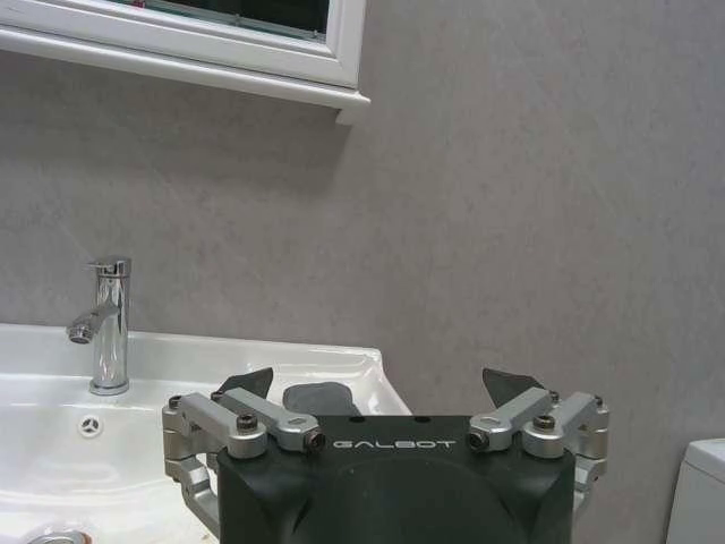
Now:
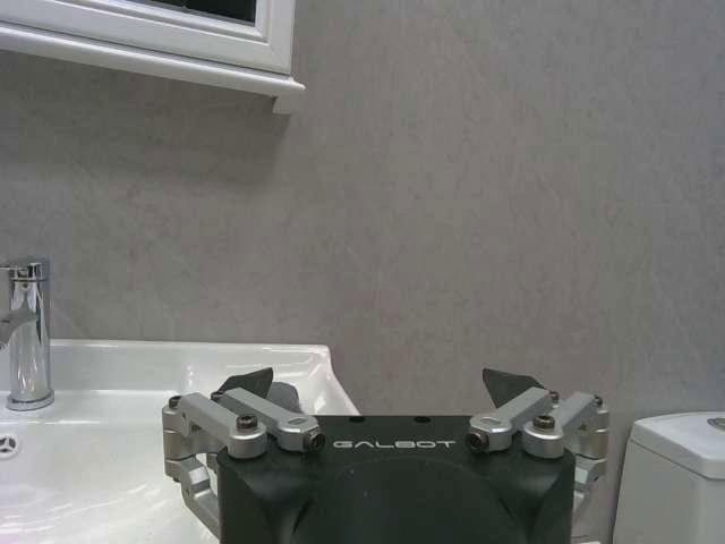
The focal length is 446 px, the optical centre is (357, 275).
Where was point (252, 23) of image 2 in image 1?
[323, 40]
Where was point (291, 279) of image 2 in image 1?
[347, 283]
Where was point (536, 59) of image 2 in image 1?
[597, 70]
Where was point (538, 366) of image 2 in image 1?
[588, 379]
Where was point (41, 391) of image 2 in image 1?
[119, 379]
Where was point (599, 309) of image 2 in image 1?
[655, 325]
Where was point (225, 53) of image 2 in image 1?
[298, 69]
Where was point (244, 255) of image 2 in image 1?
[303, 259]
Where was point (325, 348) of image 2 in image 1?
[377, 351]
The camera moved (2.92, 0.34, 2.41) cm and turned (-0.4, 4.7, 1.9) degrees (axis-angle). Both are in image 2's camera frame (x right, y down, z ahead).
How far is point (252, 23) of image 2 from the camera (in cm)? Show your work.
Match in image 1: (323, 40)
Lens distortion: small
Corrected for the turn = (323, 40) rotated by (0.4, -4.7, -1.9) degrees = (278, 35)
Shift in x = 278 - 252 = 26 px
Pixels from centre = 278 - 357 = -79 px
Depth = (focal length * move right - pixels from centre * move ahead) / shift = (446 * 2.92 - (-79) * 2.41) / 26 = (1302.32 - (-190.39)) / 26 = 1492.71 / 26 = 57.4 cm
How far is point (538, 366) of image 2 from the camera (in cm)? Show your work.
Match in image 1: (588, 379)
Lens distortion: small
Corrected for the turn = (588, 379) rotated by (0.4, -4.7, -1.9) degrees = (546, 365)
Shift in x = 546 - 538 = 8 px, too small to triangulate
Estimated depth: about 87.5 cm
